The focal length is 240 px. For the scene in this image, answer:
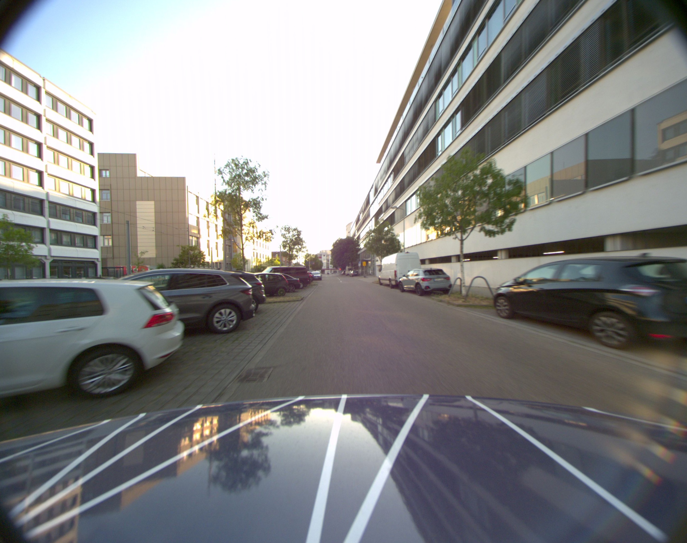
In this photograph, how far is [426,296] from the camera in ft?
43.2

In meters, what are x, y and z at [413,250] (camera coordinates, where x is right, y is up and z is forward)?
(8.07, 2.80, 28.43)

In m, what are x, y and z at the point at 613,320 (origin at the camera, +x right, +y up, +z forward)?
(4.63, -0.79, 4.16)

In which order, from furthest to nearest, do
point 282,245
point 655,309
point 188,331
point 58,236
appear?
point 58,236
point 282,245
point 188,331
point 655,309

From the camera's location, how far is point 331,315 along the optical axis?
9.12 metres

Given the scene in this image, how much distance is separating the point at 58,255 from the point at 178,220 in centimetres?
2307

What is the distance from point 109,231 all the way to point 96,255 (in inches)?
877

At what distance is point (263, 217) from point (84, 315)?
9.57 m

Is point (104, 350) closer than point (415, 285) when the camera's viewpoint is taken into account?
Yes

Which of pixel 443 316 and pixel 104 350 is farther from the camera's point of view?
pixel 443 316

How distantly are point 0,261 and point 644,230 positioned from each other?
1332 inches

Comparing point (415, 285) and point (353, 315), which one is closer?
point (353, 315)

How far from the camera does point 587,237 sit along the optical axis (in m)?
9.07

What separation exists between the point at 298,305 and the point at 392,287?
8621 millimetres

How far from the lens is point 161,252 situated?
1948 inches

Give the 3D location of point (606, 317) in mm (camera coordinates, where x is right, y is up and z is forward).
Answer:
(4603, -760, 4251)

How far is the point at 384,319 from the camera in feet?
25.6

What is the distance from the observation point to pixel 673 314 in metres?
3.55

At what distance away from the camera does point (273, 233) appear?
40.3 ft

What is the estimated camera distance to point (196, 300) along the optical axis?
5.59 metres

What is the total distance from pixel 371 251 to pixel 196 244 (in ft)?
147

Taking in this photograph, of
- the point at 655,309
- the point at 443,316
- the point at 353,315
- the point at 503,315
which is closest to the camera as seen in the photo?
the point at 655,309

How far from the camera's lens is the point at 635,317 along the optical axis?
12.4 feet
